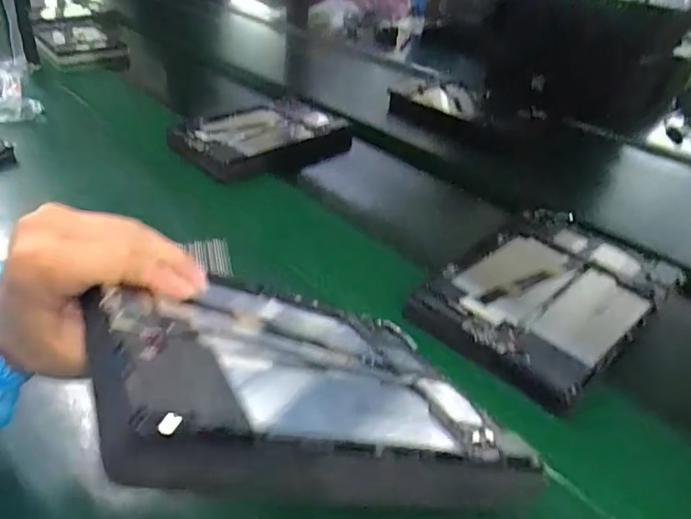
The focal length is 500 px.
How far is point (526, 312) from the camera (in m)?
0.47
